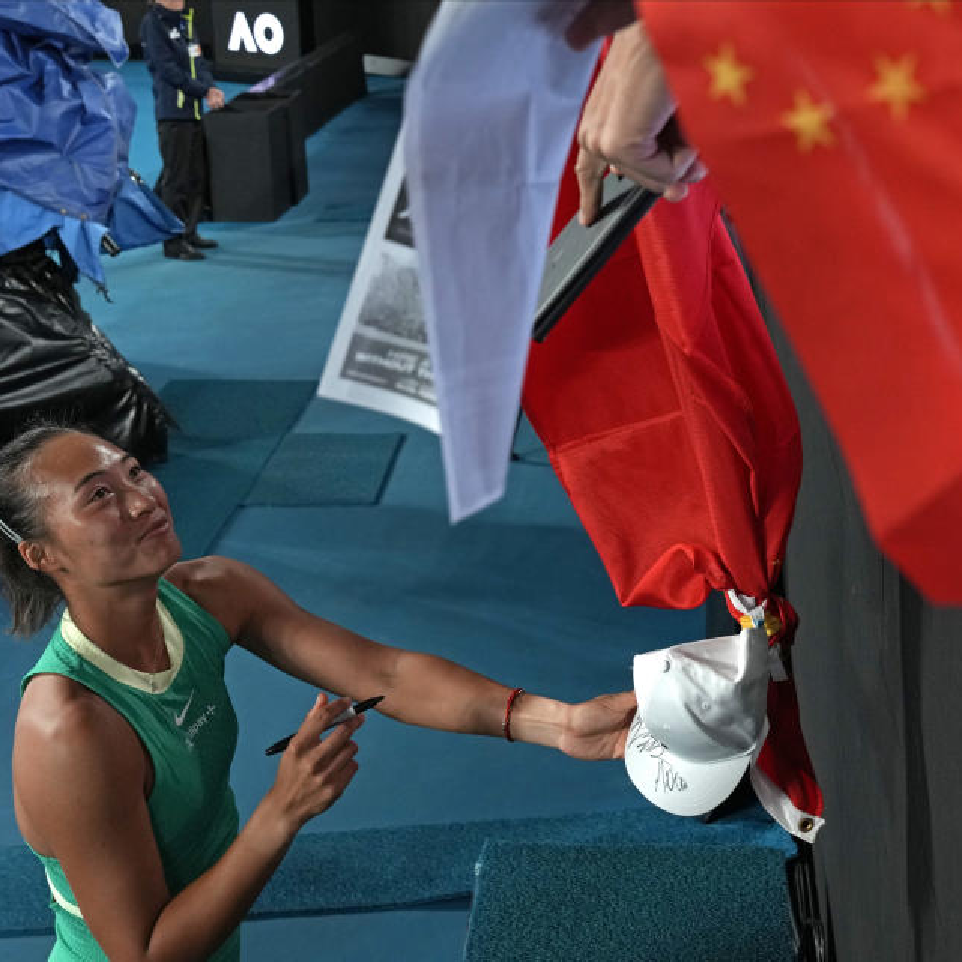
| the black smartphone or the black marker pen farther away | black marker pen |
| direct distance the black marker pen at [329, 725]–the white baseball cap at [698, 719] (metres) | 0.55 |
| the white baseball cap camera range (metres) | 2.12 |
